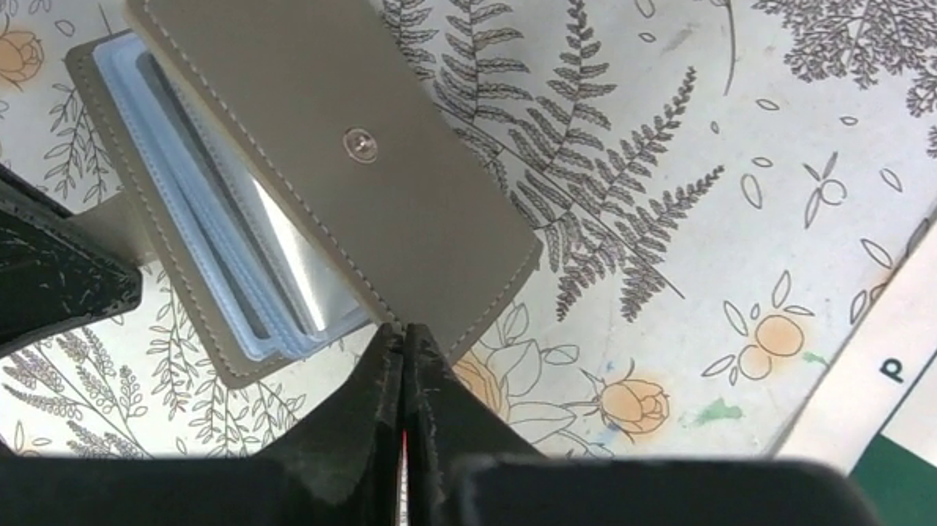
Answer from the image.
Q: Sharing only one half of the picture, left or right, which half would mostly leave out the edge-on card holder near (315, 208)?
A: Right
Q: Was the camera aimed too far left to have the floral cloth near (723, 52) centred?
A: Yes
